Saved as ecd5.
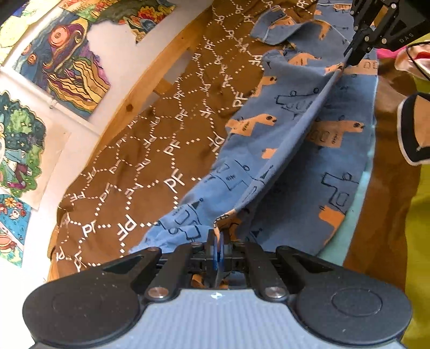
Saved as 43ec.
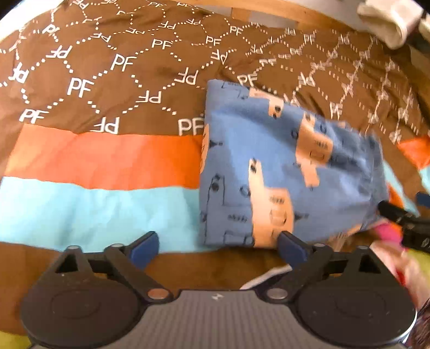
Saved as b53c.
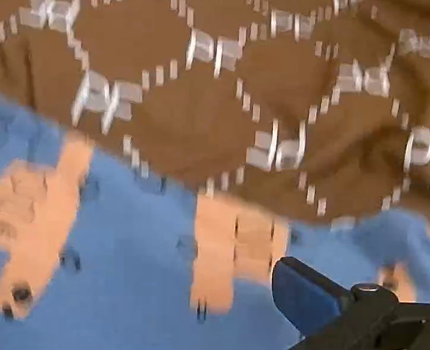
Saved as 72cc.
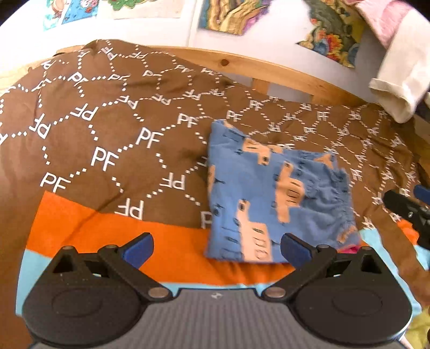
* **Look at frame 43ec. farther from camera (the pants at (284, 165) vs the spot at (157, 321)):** the pants at (284, 165)
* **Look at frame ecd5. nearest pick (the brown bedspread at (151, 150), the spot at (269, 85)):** the spot at (269, 85)
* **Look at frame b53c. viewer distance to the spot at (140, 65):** 251 mm
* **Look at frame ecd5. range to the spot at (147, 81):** 494 mm
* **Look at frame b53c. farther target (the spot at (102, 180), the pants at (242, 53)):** the pants at (242, 53)
